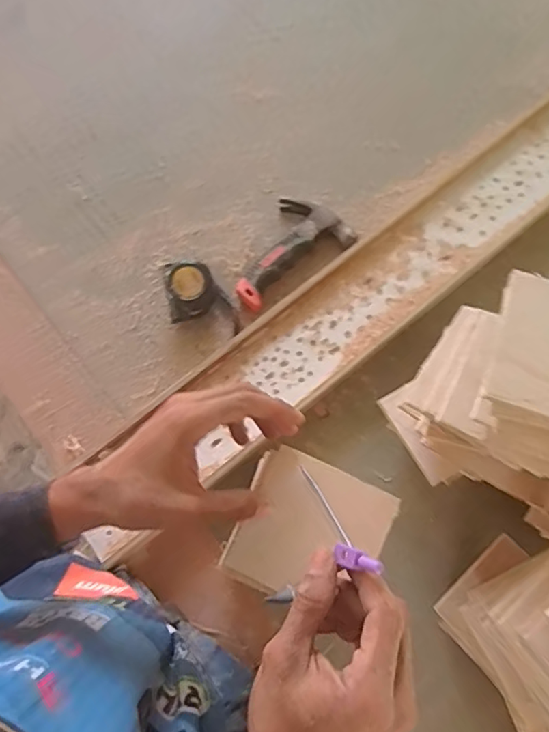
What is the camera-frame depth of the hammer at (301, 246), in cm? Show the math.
Opposite edges: (241, 305), (350, 226)
Physical span parallel to the image plane ≈ 16.4 cm
Apparent span = sqrt((350 - 241)^2 + (305 - 226)^2) = 135 px
Focal length ≈ 540 px
Distance = focal length * physical span / apparent span = 540 * 16.4 / 135 = 65.6 cm
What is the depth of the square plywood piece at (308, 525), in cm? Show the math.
Opposite edges: (251, 483), (385, 542)
Physical span parallel to the image plane ≈ 11.2 cm
Apparent span = sqrt((385 - 251)^2 + (542 - 483)^2) = 146 px
Distance = focal length * physical span / apparent span = 540 * 11.2 / 146 = 41.4 cm
